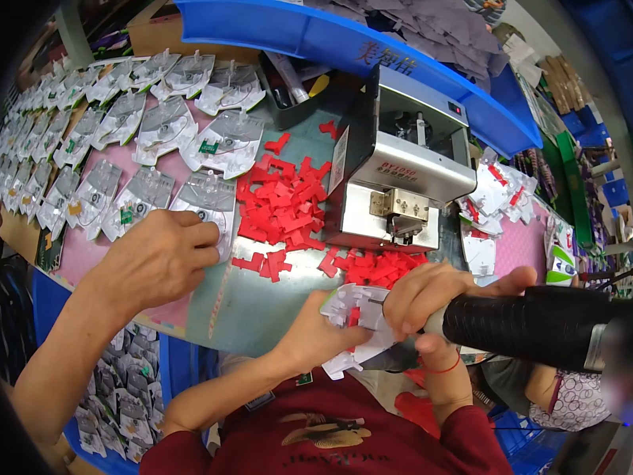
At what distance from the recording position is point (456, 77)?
19.9cm

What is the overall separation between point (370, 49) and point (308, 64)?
0.128 m

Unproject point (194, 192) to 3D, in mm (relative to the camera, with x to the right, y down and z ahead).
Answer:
(-152, -56, 273)

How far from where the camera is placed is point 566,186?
579 millimetres

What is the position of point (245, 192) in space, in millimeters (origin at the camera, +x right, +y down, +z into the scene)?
(-87, -55, 286)

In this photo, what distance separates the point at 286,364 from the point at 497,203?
1.363 ft

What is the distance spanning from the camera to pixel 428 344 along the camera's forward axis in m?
0.121

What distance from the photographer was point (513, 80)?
0.886 feet

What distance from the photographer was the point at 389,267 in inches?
11.43

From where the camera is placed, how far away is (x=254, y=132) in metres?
0.299

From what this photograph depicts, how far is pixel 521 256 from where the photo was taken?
40.8 cm

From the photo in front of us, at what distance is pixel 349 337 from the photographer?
0.674 ft

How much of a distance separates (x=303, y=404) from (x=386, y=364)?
146 millimetres

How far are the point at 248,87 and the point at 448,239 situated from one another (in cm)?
40.4

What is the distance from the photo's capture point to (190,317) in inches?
10.19

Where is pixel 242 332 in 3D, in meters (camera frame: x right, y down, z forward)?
(-0.094, 0.115, 0.273)

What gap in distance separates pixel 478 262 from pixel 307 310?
305 mm

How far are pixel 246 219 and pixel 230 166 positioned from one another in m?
0.070
